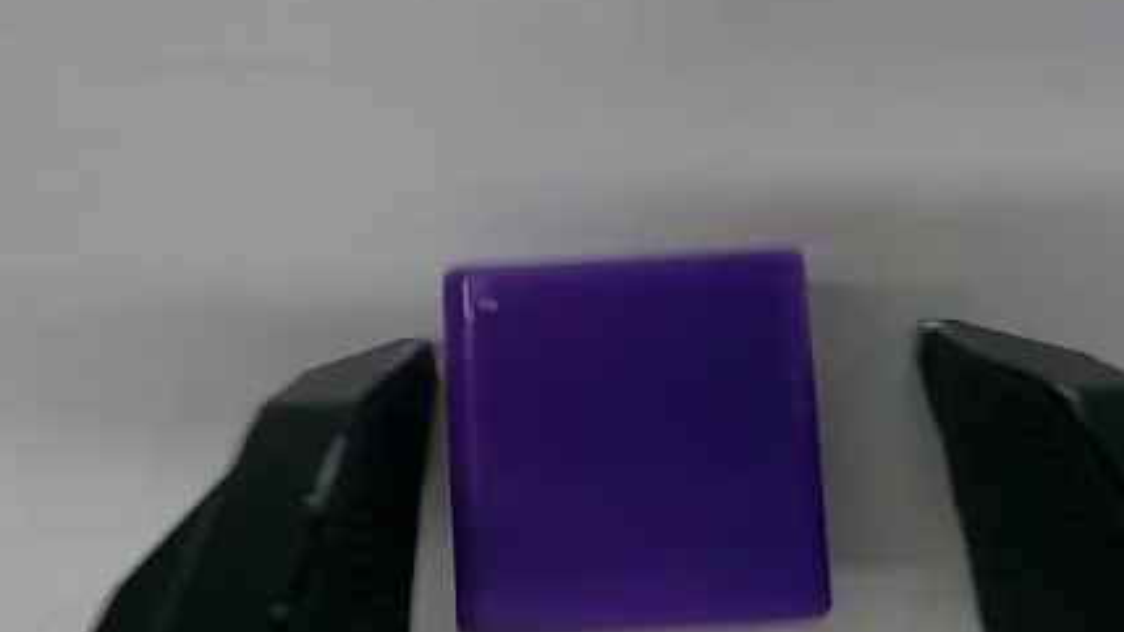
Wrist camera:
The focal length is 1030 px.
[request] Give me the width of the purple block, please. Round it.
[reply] 0.03 metres wide.
